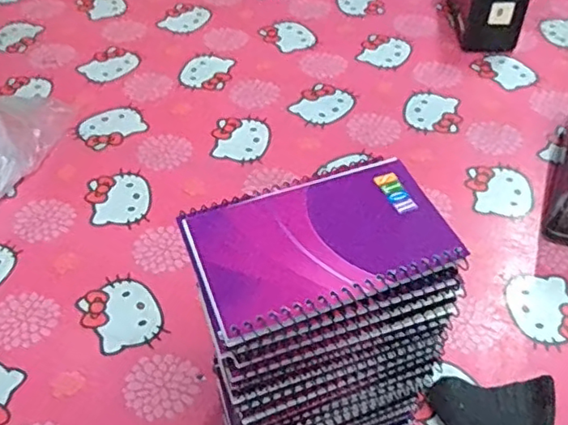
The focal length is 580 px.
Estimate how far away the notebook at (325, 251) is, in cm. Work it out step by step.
Opposite edges: (200, 288), (433, 204)
Real size ≈ 13.3 cm
Apparent size = sqrt((433 - 200)^2 + (288 - 204)^2) = 248 px
Distance from the camera = focal length * real size / apparent size = 580 * 13.3 / 248 = 31.1 cm
